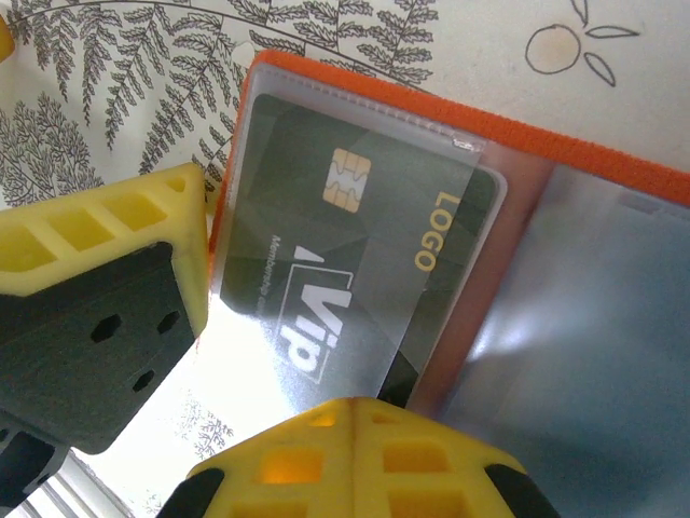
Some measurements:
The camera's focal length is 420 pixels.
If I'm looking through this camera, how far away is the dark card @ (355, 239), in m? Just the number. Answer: 0.090
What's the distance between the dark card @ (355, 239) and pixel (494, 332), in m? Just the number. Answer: 0.034
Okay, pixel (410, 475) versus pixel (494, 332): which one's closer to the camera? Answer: pixel (410, 475)
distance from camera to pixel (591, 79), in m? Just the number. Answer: 0.069
